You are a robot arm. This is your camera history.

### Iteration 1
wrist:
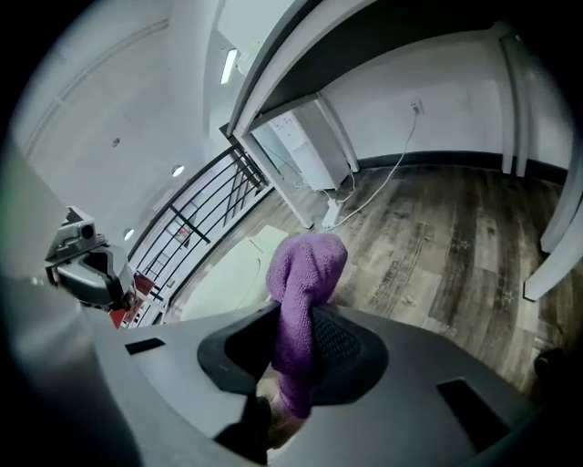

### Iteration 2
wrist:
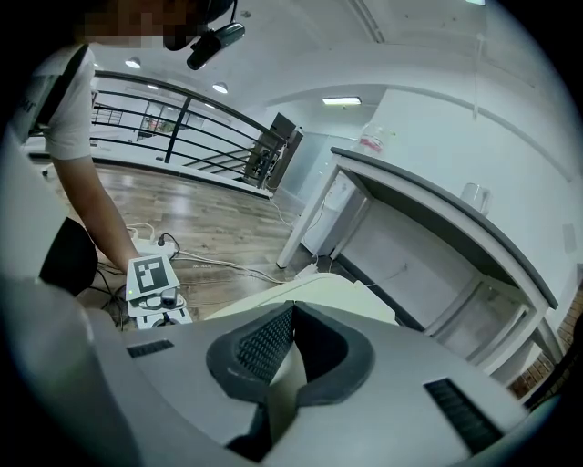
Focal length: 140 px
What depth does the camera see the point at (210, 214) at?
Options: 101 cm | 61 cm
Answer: 101 cm
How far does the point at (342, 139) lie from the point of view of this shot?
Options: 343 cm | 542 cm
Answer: 343 cm
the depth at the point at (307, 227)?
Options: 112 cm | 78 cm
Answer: 78 cm
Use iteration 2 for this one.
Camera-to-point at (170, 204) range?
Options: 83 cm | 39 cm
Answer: 83 cm
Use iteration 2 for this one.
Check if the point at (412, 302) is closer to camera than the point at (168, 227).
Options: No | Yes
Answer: No
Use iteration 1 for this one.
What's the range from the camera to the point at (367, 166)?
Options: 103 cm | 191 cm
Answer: 103 cm
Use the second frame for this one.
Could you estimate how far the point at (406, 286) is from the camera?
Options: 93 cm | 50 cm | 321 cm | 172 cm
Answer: 93 cm
